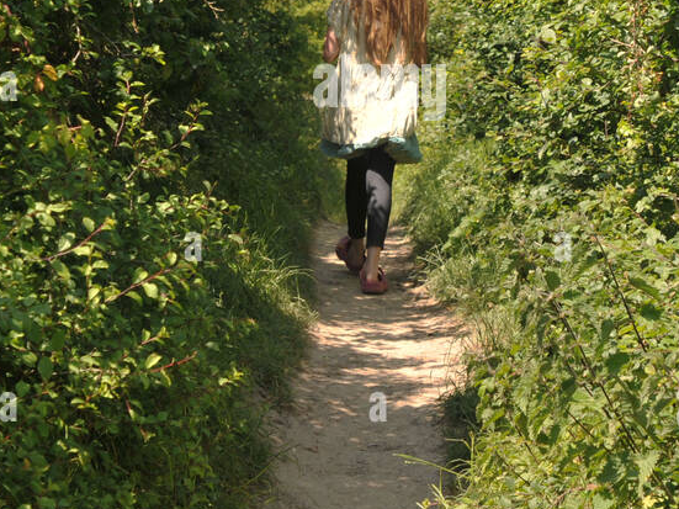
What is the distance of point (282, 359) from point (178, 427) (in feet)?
7.26

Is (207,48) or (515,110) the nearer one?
(207,48)

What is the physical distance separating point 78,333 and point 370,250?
4.60 m

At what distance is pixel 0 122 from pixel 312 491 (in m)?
2.42

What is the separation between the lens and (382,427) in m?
5.95

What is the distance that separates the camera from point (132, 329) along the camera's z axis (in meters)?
4.12

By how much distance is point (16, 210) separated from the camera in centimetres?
390

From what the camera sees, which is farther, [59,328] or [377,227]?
[377,227]

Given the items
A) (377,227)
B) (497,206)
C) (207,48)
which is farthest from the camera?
(377,227)

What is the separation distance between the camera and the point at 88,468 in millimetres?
3678

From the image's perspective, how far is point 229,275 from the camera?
253 inches

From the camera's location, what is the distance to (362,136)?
7747 mm

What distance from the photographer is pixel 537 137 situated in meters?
6.09

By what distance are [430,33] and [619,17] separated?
6.97 meters

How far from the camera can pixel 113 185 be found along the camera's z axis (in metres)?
4.29

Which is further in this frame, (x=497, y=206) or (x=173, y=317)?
(x=497, y=206)

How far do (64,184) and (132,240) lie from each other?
0.43 metres

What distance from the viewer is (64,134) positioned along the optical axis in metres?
3.90

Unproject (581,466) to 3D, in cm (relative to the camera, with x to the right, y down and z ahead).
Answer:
(84, 73, 373)

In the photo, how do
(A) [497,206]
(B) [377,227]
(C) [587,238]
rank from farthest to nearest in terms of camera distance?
(B) [377,227] → (A) [497,206] → (C) [587,238]

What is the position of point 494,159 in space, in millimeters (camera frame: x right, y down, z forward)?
(1076, -659, 7244)

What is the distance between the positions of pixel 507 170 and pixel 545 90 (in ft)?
3.38

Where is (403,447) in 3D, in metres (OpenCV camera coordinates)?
(0.34, 1.01, 5.70)
